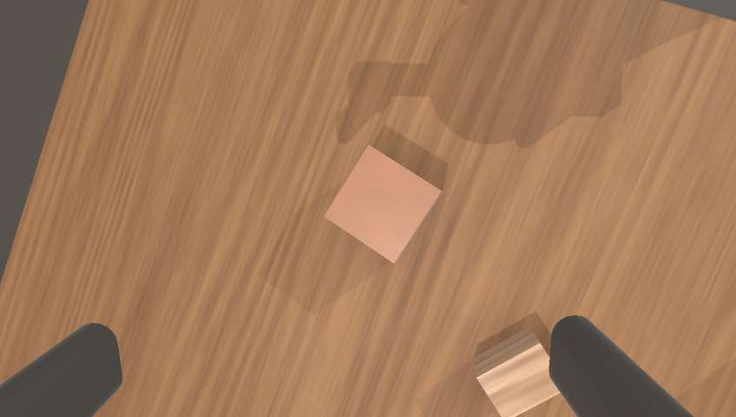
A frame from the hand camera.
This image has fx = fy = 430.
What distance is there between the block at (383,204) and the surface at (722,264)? 22.7 cm
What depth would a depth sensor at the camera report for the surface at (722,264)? 28.5 cm
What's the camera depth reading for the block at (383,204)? 27.0 cm
